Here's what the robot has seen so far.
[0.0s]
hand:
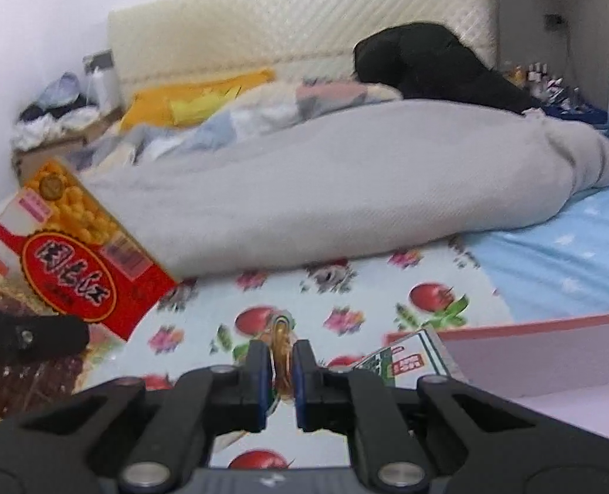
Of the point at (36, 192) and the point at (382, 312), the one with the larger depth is the point at (382, 312).
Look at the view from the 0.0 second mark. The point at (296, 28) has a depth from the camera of 70.0 inches.
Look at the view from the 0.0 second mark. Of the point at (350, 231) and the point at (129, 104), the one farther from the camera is the point at (129, 104).
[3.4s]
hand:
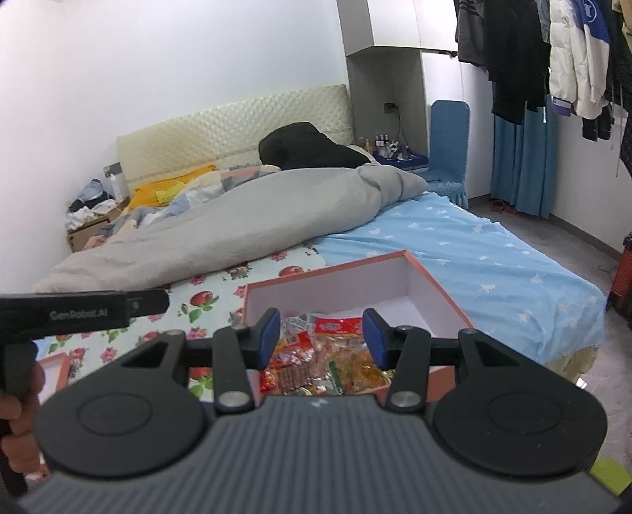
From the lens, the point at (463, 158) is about 65.1 inches away.
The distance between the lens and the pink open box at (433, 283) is 19.1 inches.
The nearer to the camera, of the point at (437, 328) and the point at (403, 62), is the point at (437, 328).
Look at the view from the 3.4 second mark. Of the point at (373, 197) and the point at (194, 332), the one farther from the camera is the point at (373, 197).
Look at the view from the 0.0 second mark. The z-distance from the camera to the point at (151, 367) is 21.9 inches.
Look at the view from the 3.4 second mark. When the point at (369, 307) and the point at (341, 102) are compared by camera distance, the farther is the point at (341, 102).
